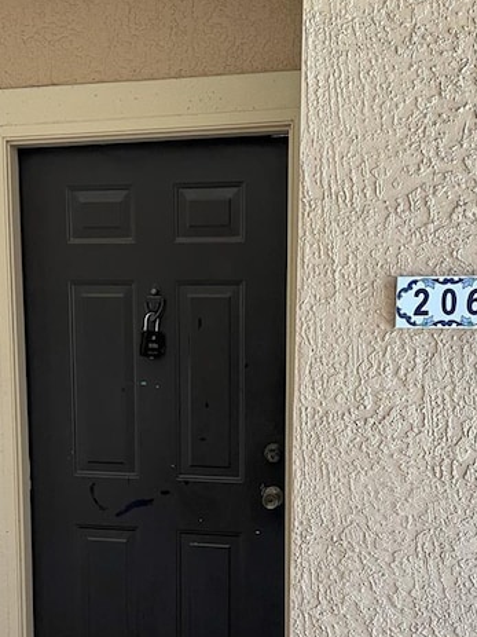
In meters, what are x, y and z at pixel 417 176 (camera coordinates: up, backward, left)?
(0.25, -1.40, -0.33)

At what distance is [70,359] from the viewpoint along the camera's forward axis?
2318 mm

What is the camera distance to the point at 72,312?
7.61 feet

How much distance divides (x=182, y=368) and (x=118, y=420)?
0.26 metres

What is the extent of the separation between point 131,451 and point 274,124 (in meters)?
1.04

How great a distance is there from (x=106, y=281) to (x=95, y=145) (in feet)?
1.30

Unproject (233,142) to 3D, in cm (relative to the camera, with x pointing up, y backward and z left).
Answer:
(50, -223, 2)

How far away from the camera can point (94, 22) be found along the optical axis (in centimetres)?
224

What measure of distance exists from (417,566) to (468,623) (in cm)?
14

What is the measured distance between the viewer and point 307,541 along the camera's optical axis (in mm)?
1391

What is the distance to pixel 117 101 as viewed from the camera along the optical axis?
2.21m

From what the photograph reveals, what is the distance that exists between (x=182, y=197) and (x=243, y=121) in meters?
0.29

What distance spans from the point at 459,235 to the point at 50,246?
137 centimetres

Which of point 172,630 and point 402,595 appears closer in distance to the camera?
point 402,595

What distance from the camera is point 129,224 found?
2.29 m

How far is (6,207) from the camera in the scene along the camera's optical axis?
2266mm

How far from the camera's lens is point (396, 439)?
138cm

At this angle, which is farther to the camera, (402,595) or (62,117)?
(62,117)

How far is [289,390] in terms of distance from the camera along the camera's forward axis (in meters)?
2.10

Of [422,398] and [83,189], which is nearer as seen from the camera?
[422,398]

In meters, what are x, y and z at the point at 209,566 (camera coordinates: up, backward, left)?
(-0.76, -2.21, 0.09)
